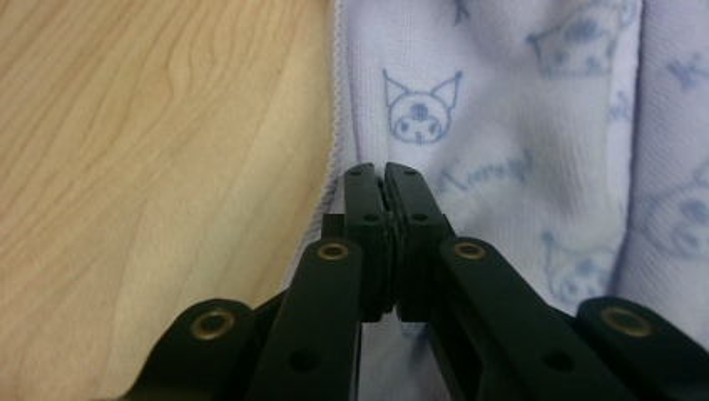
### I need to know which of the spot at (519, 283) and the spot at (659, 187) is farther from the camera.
The spot at (659, 187) lies farther out.

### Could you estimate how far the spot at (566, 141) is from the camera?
Approximately 10.6 cm.

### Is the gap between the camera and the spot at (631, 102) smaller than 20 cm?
yes

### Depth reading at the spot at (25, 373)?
That's 10.4 cm.

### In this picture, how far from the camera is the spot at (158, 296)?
The spot at (158, 296) sits about 10.9 cm away.

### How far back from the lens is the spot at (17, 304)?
Depth: 10.8 cm.

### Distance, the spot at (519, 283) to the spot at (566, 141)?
Estimated: 6.2 cm.

